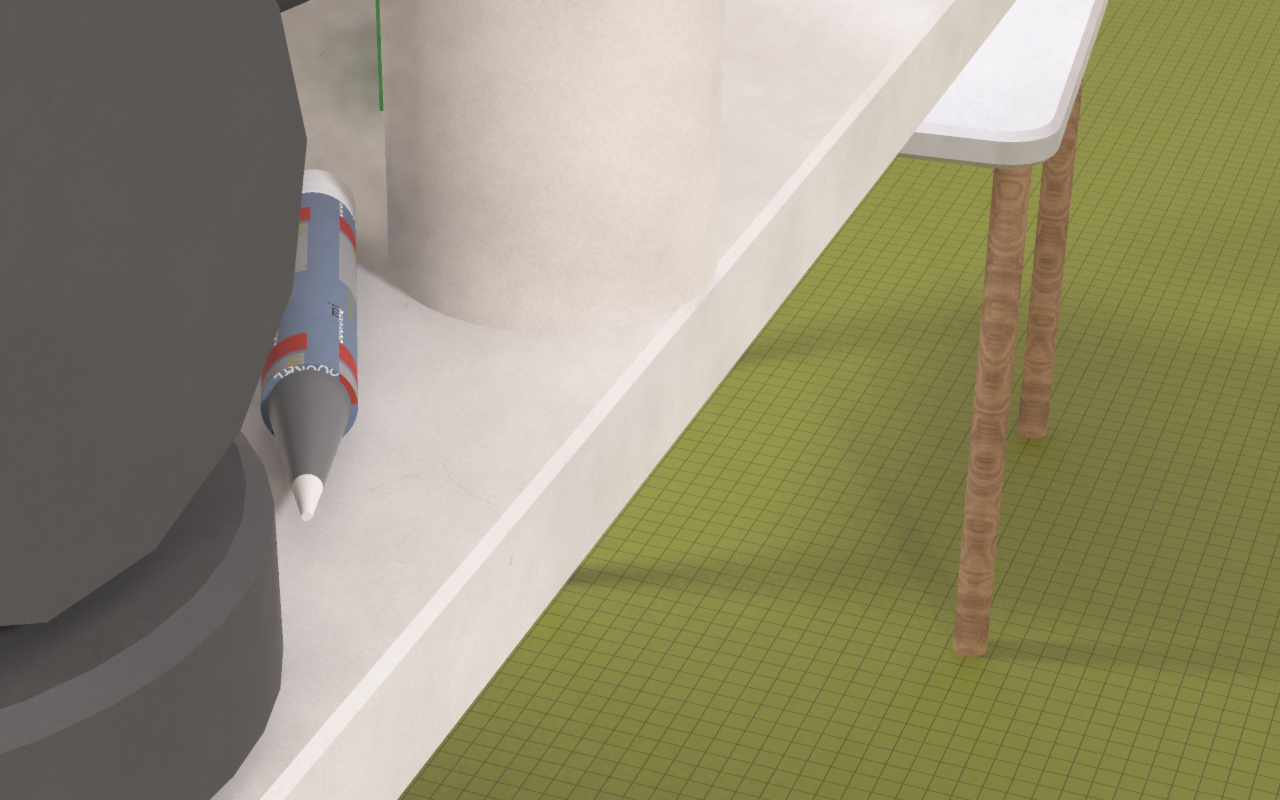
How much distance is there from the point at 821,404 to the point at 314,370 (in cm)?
199.9

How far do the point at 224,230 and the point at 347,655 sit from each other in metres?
0.09

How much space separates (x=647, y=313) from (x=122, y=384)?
0.19m

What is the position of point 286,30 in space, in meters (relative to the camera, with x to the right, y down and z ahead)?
(-0.093, -0.097, 0.668)

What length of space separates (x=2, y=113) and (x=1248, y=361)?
2330 millimetres

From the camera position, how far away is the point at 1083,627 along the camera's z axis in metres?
2.11

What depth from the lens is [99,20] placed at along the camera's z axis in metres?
0.33

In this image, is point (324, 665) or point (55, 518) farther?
point (324, 665)

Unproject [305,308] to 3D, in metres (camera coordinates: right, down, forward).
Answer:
(-0.064, -0.017, 0.484)

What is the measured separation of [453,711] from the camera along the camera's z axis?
17.42 inches

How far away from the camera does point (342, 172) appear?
0.59 m

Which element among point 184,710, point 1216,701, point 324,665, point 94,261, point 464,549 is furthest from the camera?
point 1216,701

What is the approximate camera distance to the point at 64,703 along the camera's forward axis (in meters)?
0.34

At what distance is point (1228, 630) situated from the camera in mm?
2113

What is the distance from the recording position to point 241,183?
36.1 cm

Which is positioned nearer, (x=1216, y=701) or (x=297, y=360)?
(x=297, y=360)

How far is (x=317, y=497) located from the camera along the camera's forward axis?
439 millimetres
